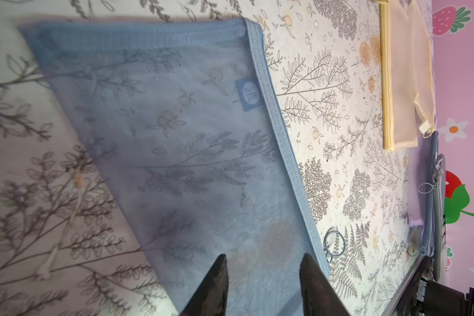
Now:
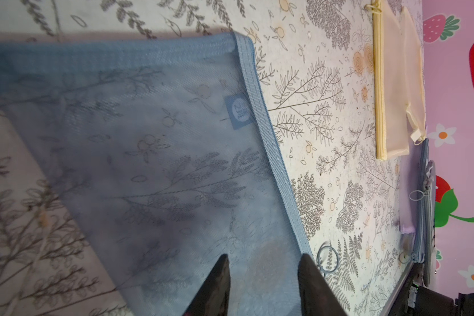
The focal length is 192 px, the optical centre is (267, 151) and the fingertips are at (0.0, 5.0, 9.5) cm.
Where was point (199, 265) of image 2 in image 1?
[212, 237]
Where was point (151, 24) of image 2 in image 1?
[169, 10]
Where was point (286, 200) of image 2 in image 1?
[294, 181]
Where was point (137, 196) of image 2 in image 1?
[157, 167]
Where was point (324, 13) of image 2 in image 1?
[331, 3]
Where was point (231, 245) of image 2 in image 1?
[241, 221]
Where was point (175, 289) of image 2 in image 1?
[190, 256]
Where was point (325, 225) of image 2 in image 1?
[332, 210]
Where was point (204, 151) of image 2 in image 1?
[217, 130]
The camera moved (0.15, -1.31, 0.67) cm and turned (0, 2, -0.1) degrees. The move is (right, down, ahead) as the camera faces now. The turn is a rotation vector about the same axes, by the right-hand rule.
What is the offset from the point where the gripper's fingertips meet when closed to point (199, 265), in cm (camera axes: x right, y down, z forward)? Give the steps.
In image 1: (212, 237)
Lens distortion: small
Corrected for the turn = (212, 237) rotated by (0, -2, 0.1) degrees = (205, 238)
Shift in y = 238 − 265 = -27 px
Pixels from centre = 238 − 151 = 87 px
Depth = (focal length × move down − pixels from centre × move ahead) / shift = (192 × (-1.31) − 87 × 0.67) / (-27) = (-251.52 − 58.29) / (-27) = -309.81 / (-27) = 11.5 cm
Right of the camera ≈ -4.1 cm
Down from the camera ≈ 6.4 cm
From the fingertips = (right, down, depth) − fingertips = (-4.1, 6.4, 11.5) − (0.0, 5.0, 9.5) = (-4.1, 1.4, 2.0) cm
Between the fingers? no
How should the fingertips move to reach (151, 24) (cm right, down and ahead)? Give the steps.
In image 1: (169, 10)
Lens distortion: small, but non-square pixels can throw off triangulation
Depth by eye ≈ 10.0 cm
Right of the camera ≈ -6.1 cm
Down from the camera ≈ -6.2 cm
From the fingertips = (right, down, depth) − fingertips = (-6.1, -6.2, 10.0) − (0.0, 5.0, 9.5) = (-6.1, -11.2, 0.5) cm
Between the fingers? no
